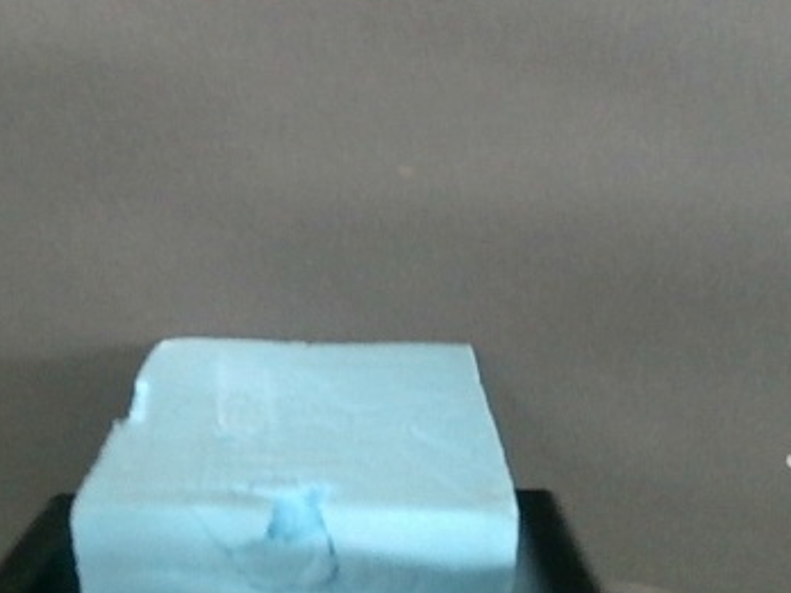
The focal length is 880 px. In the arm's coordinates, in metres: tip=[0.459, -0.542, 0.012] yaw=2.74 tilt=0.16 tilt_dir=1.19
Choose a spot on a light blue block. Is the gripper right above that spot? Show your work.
Light blue block: pixel (296, 550)
Going straight down, the gripper lands at: (306, 563)
Offset right in the picture ≈ 0.002 m
Offset up in the picture ≈ 0.027 m
Picture right, in the arm's axes = (cos(yaw), sin(yaw)) = (cos(2.74), sin(2.74)) = (-0.920, 0.391)
Picture up, in the arm's axes = (-sin(yaw), cos(yaw)) = (-0.391, -0.920)
Move = offset right × picture right + offset up × picture up = 0.002 × (-0.920, 0.391) + 0.027 × (-0.391, -0.920) = (-0.012, -0.024) m
Goal = tip + move = (0.459, -0.542) + (-0.012, -0.024) = (0.447, -0.566) m
Length of the move = √((-0.012)² + (-0.024)²) = 0.027 m
Lined up (within 0.02 m)? 0.027 ≥ 0.02, so no
